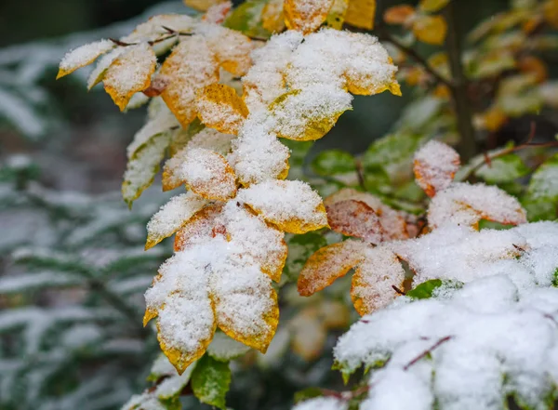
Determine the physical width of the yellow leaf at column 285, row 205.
1.1 inches
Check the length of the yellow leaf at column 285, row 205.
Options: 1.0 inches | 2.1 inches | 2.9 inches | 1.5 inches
2.1 inches
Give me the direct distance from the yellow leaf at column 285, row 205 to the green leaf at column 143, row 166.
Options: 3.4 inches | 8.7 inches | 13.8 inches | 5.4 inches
5.4 inches
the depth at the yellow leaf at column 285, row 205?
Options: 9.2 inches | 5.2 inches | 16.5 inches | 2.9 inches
16.5 inches
